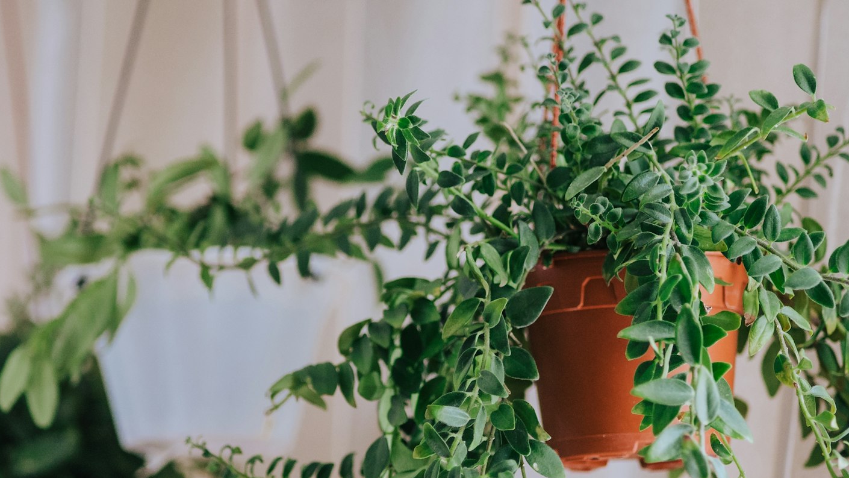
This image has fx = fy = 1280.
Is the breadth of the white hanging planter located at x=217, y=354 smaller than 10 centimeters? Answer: No
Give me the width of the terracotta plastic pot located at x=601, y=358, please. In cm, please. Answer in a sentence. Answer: I'd put it at 14.0 centimeters.
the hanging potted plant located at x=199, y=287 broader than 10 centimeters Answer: Yes
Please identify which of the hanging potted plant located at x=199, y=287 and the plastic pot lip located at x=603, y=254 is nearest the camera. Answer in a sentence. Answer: The plastic pot lip is closer.
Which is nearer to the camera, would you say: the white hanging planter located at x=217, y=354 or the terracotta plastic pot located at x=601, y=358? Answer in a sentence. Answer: The terracotta plastic pot is nearer the lens.
